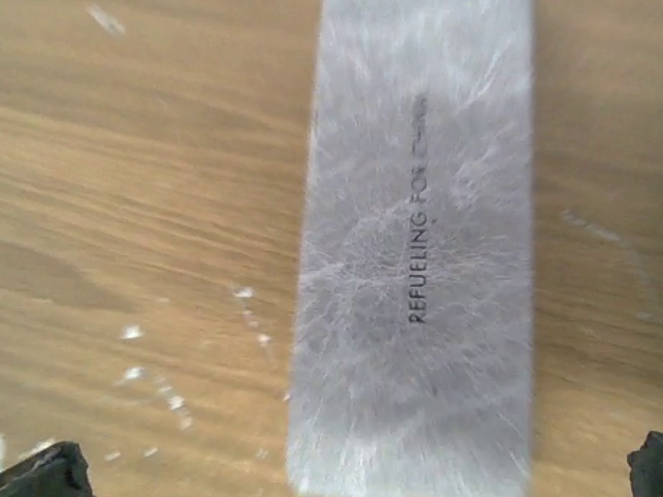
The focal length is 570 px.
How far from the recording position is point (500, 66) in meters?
0.17

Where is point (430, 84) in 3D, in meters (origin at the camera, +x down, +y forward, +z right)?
(-0.049, 0.170, 0.030)

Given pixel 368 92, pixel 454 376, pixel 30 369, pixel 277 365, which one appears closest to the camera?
pixel 454 376

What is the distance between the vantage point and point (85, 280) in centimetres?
22.2

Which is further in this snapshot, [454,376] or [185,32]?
[185,32]

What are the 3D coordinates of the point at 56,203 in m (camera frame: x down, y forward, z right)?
(-0.018, 0.234, -0.111)

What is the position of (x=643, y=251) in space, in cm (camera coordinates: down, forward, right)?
(0.1, 17.6, 10.0)

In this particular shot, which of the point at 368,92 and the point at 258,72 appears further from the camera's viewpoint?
the point at 258,72

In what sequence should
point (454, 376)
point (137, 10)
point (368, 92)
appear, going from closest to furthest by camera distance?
1. point (454, 376)
2. point (368, 92)
3. point (137, 10)

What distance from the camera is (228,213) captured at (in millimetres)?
214

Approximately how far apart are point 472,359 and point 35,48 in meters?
0.23

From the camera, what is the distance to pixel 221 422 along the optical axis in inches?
7.70

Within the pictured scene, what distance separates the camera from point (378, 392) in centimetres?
15.1

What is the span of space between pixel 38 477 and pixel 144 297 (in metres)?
0.14

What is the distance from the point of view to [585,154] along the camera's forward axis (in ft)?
0.62

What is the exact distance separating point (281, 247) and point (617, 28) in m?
0.14

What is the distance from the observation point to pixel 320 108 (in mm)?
177

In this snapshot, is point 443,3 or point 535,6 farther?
point 535,6

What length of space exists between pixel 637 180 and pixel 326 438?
0.426 ft

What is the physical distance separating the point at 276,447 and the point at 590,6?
19.0 centimetres

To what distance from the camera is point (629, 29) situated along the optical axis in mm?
194

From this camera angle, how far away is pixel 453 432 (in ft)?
0.47

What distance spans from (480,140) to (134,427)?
0.505ft
